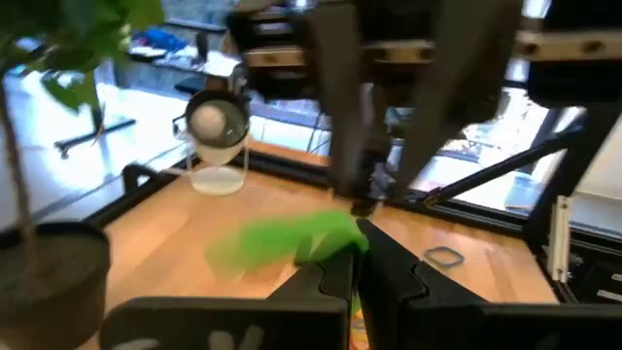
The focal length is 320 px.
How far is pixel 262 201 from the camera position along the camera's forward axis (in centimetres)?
61.8

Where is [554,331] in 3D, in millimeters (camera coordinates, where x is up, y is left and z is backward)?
(-17, -26, -34)

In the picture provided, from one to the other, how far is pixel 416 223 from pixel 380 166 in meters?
0.136

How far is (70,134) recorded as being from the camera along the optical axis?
2.670 meters

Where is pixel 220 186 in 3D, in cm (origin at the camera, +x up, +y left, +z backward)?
(-1.6, 18.9, -63.5)

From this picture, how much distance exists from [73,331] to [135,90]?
4013mm

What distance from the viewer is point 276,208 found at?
605 mm

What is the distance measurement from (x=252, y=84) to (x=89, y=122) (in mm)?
3459

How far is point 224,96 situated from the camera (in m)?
0.558

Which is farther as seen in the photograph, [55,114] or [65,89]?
[55,114]

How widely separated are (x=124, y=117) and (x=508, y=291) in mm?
3692

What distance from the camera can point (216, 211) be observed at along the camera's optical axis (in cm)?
56.7

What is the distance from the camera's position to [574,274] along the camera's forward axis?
2.029ft

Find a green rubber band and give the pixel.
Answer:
(293, 238)

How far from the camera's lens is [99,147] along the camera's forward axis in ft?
8.610

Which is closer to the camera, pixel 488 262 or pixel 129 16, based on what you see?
pixel 129 16

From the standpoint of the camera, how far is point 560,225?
0.561 m

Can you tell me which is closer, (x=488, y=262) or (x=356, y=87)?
(x=356, y=87)
